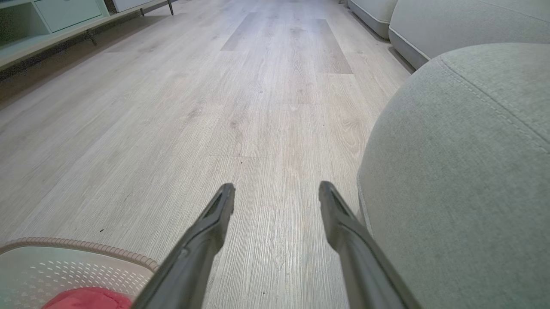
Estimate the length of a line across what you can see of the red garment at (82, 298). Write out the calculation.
Real size ≈ 12.1 cm
Edge pixels: (53, 298), (127, 298)
Size in pixels = 127 - 53 = 74 px
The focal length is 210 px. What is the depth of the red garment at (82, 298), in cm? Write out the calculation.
Distance from the camera = focal length * real size / size in pixels = 210 * 12.1 / 74 = 34.3 cm
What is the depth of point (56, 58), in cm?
133.8
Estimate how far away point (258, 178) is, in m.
0.57
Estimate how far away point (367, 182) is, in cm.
35.0
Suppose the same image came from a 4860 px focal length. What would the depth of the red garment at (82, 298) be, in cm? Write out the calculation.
Distance from the camera = focal length * real size / size in pixels = 4860 * 12.1 / 74 = 794.7 cm
